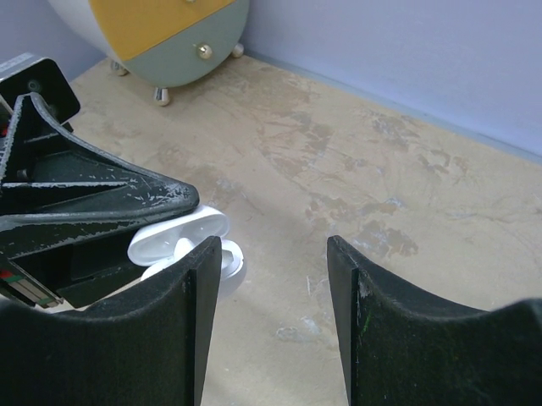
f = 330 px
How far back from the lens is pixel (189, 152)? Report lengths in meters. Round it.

Around 0.45 meters.

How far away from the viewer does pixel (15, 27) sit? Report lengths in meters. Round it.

Around 0.50 meters.

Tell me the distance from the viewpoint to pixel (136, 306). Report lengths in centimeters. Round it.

Around 7 centimeters.

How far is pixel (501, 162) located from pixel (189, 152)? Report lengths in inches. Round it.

Around 16 inches.

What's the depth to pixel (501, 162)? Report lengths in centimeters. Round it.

Around 40 centimeters.

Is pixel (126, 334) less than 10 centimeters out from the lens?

Yes.

